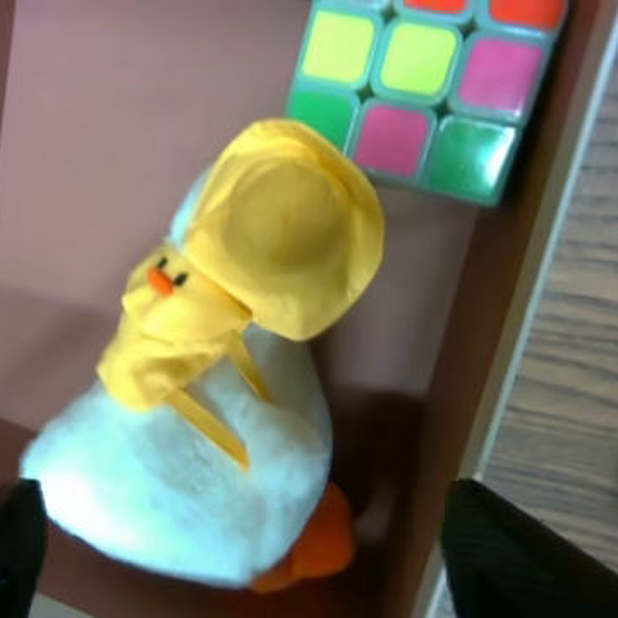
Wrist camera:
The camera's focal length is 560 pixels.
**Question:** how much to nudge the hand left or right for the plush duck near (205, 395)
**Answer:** left 8mm

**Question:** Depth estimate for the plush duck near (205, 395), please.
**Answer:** 146mm

